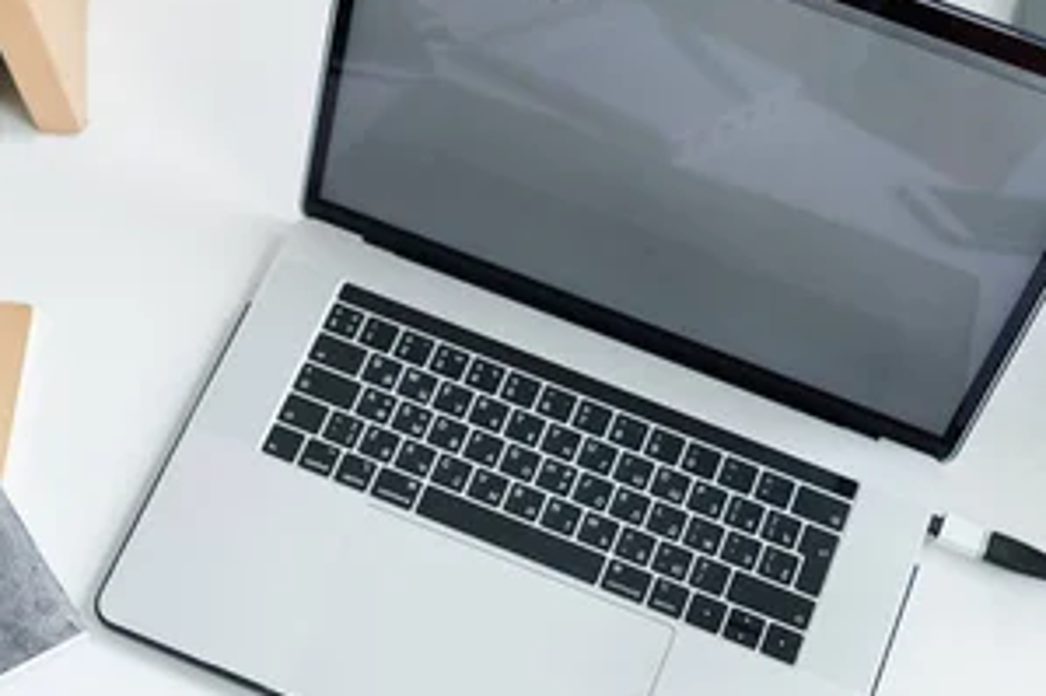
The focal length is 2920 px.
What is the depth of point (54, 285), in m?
1.483
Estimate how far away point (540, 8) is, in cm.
131.7
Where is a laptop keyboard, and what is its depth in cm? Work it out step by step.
Pixel: (564, 470)
Edge pixels: (306, 372), (823, 575)
Span in the image = √((823 - 306)² + (575 - 372)²) = 555 px
Actual span ≈ 27.0 cm
Distance from the camera = focal length × actual span / span in the image = 2920 × 27.0 / 555 = 142.1 cm
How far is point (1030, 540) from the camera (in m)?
1.438
